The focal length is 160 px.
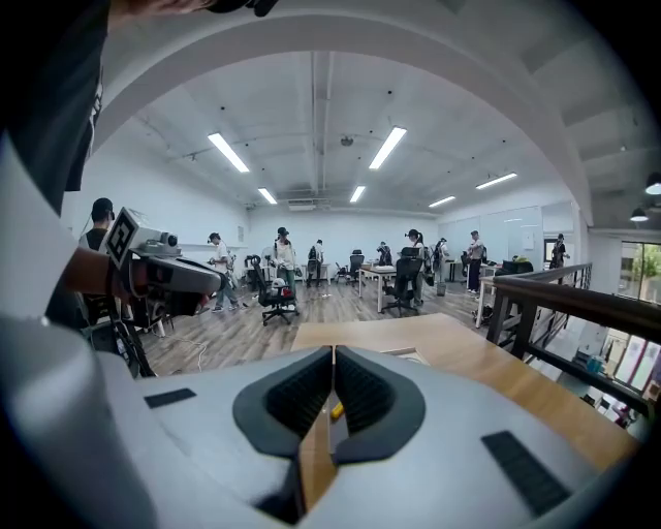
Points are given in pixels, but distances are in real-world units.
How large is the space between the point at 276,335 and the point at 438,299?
3.637m

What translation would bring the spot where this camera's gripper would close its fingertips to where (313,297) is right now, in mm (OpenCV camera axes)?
(-482, 660, 3854)

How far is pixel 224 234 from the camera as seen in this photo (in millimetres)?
4124

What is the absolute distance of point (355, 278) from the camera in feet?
17.619

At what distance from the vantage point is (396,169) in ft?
13.224

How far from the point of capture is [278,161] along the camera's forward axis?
323.1cm

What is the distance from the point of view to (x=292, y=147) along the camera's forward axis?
9.143ft

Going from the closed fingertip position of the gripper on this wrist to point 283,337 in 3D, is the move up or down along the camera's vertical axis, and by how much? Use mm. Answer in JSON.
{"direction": "down", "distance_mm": 884}

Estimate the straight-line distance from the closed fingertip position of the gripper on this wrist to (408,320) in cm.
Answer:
80.8

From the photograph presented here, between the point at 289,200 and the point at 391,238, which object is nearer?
the point at 289,200

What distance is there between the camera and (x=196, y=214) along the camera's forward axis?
292.7 cm

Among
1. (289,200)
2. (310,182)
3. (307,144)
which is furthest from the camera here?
(289,200)

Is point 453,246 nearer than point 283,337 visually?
No

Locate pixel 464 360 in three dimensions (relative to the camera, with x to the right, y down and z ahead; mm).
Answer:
(453, 312, 395)

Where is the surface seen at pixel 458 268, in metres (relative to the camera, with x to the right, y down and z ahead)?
(4.708, -0.052, 4.925)

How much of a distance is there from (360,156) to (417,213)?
346.5 centimetres

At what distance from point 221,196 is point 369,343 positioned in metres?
5.300

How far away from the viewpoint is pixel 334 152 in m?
3.247

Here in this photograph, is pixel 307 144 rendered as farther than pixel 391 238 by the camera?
No

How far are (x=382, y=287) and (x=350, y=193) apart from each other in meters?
3.863

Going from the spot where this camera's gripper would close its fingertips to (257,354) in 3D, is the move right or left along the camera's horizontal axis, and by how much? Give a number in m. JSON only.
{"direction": "left", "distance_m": 0.861}

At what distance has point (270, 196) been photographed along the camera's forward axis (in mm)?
4089

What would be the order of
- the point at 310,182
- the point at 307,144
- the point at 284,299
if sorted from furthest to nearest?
1. the point at 310,182
2. the point at 307,144
3. the point at 284,299

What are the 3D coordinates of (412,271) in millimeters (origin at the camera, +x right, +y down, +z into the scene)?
(1312, 29, 2388)

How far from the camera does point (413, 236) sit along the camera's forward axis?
298.7 centimetres

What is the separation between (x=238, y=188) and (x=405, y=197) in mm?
5927

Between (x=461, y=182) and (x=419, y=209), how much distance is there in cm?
187.3
